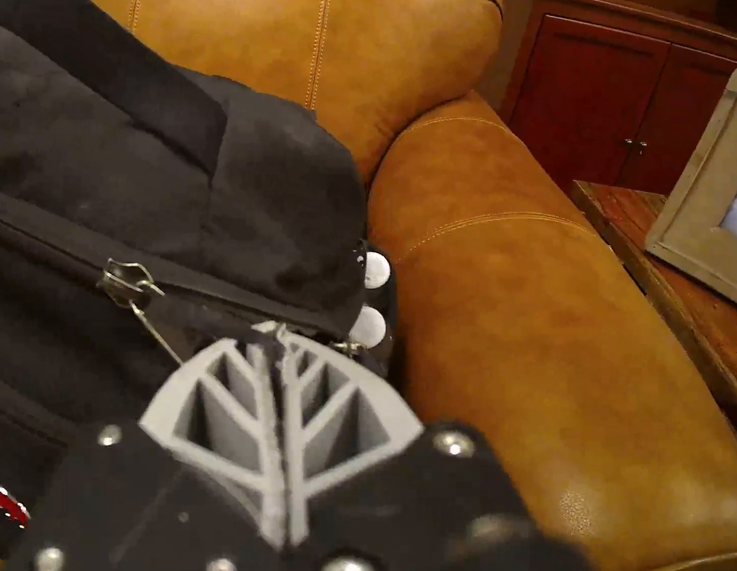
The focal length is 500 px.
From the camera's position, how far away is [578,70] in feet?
4.538

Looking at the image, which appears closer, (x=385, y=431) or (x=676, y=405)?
(x=385, y=431)

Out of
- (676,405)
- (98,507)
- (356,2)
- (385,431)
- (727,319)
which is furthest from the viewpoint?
(356,2)

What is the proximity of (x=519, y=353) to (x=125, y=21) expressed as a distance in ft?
2.229

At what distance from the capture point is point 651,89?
1426mm

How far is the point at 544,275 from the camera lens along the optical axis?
451 millimetres

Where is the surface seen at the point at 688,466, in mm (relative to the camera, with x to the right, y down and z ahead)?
(201, 115, 312)

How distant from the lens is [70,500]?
6.3 cm

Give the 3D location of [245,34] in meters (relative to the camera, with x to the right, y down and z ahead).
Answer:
(-0.169, -0.358, 0.643)

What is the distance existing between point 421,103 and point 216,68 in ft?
1.060

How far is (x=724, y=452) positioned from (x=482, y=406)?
16.7 cm

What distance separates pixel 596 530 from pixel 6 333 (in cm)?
31.3

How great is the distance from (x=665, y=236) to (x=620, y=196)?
6.53 inches

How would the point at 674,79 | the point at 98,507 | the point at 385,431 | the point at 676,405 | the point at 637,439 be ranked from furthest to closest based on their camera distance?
the point at 674,79 → the point at 676,405 → the point at 637,439 → the point at 385,431 → the point at 98,507

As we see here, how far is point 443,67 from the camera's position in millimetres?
744

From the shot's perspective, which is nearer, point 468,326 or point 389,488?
point 389,488

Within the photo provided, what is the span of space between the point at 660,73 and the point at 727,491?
4.830 ft

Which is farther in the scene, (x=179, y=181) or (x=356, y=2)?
(x=356, y=2)

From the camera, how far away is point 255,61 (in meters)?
0.654

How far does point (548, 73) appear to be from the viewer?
1386mm

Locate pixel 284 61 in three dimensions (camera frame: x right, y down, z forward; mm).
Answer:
(-113, -319, 660)

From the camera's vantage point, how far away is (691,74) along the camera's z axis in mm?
1402

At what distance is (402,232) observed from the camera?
57.5 cm
